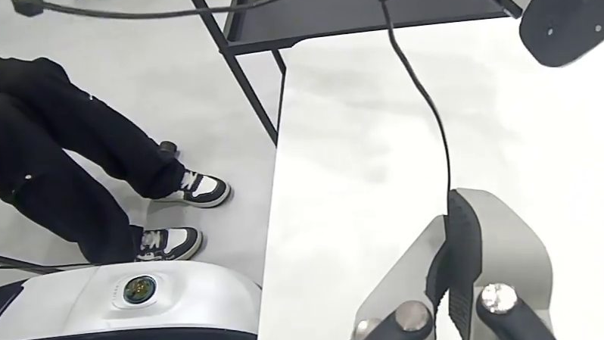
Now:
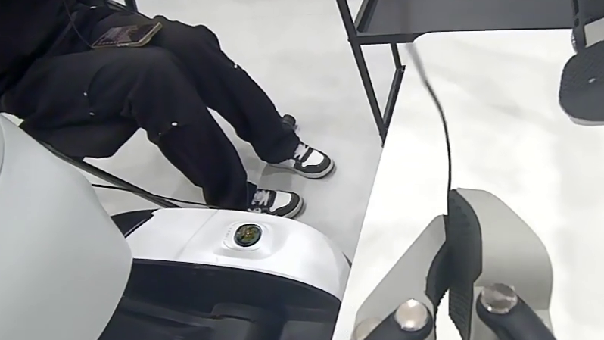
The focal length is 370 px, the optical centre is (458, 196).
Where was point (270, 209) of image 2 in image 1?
[164, 251]
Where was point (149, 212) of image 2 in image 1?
[18, 284]
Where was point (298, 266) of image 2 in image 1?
[206, 310]
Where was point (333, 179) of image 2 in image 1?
[232, 204]
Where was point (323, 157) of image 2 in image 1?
[216, 182]
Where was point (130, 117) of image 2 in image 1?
out of view
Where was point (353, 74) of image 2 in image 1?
[233, 87]
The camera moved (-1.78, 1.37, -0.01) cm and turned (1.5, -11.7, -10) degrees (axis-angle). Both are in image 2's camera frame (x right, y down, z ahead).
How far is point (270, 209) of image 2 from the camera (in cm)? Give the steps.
Same point in image 1: (164, 251)
Lens distortion: small
Without the rotation = (164, 251) rotated by (-1.5, 11.7, 10) degrees = (266, 214)
Shift in y = 214 − 209 = 5 px, too small to triangulate
Depth by eye ≈ 95.5 cm
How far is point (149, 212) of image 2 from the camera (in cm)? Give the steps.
Same point in image 1: (18, 284)
Lens distortion: too large to triangulate
Depth by eye ≈ 68.3 cm
